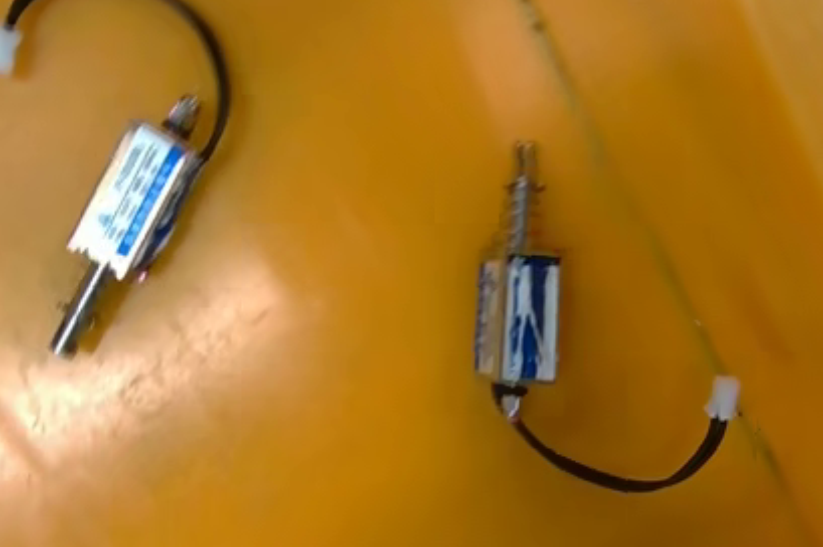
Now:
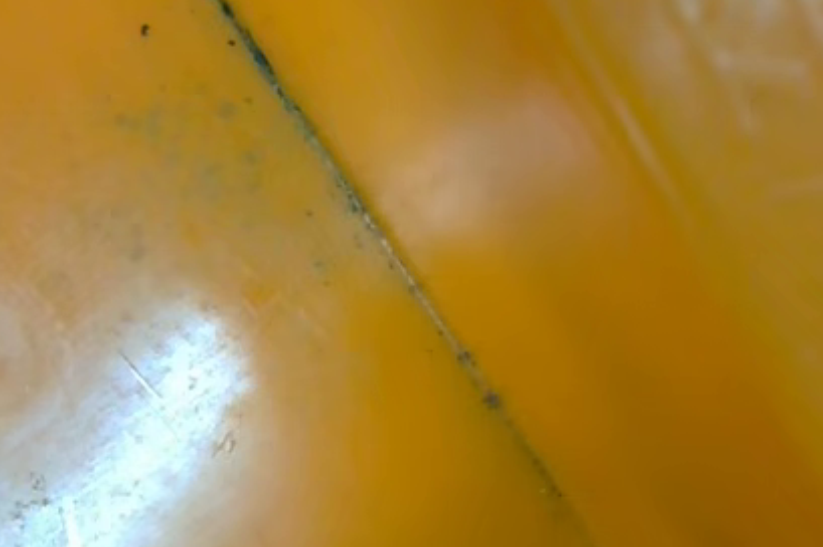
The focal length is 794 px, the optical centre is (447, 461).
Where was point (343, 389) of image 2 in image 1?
[454, 10]
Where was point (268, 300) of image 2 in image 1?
out of view
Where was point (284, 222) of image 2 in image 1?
out of view
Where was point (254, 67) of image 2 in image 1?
out of view
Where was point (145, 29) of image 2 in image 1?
out of view
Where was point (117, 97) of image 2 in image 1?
out of view
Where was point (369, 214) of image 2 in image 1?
out of view
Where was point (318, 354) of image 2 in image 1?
out of view
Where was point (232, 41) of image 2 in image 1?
out of view
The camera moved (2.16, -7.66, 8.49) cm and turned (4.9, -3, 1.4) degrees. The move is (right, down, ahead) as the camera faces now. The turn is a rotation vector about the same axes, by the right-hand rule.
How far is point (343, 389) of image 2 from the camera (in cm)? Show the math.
Same point in image 1: (454, 10)
Lens distortion: small
Corrected for the turn = (454, 10) rotated by (-4.9, 3, -1.4) degrees = (485, 95)
Parallax in y = 95 - 389 = -294 px
Pixels from centre = 95 - 461 = -366 px
Depth = (focal length * move down - pixels from centre * move ahead) / parallax = (794 * (-7.66) - (-366) * 8.49) / (-294) = (-6082.04 - (-3107.34)) / (-294) = -2974.7 / (-294) = 10.1 cm
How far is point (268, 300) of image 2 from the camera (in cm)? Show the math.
Same point in image 1: out of view, so can't triangulate
Estimated depth: about 9.6 cm
